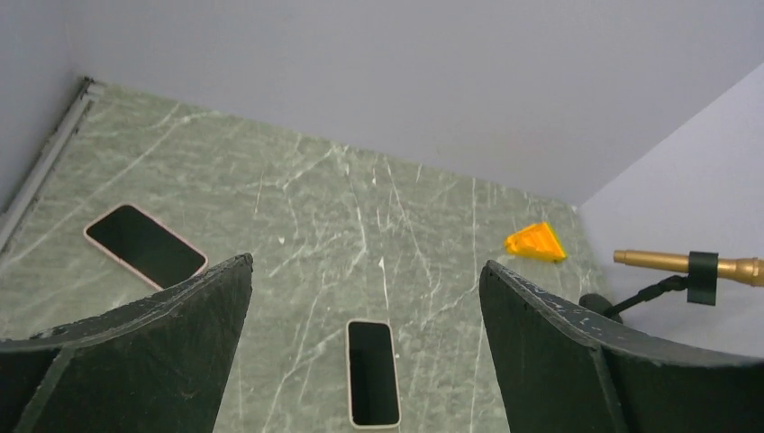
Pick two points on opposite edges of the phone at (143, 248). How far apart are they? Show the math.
Physical size ≈ 7.6 cm
Endpoints: (129, 269), (162, 224)
Apparent size = √((162 − 129)² + (269 − 224)²) = 56 px
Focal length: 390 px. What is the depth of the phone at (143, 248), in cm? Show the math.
Distance from the camera = focal length × physical size ÷ apparent size = 390 × 7.6 ÷ 56 = 52.9 cm
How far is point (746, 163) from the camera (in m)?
0.755
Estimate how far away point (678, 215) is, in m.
0.849
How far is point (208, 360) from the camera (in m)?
0.112
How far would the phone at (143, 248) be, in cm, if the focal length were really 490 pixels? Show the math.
Distance from the camera = focal length × physical size ÷ apparent size = 490 × 7.6 ÷ 56 = 66.5 cm
